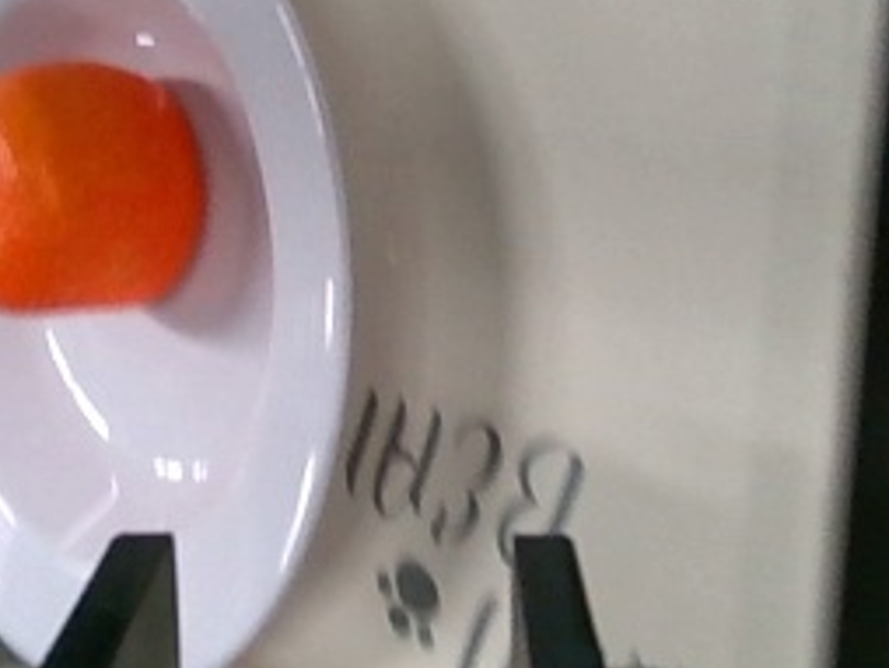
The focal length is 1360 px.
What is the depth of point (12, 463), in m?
0.41
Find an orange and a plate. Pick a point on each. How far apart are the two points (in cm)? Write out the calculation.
Orange: at (64, 162), depth ~ 32.5 cm
Plate: at (183, 417), depth ~ 36.7 cm
Gap in the image plane ~ 7.3 cm
Depth gap = 36.7 - 32.5 = 4.2 cm
Total distance = sqrt(gap in the image plane**2 + depth gap**2) = sqrt(7.3**2 + 4.2**2) = 8.4 cm
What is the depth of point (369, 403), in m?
0.32
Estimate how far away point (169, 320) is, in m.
0.37
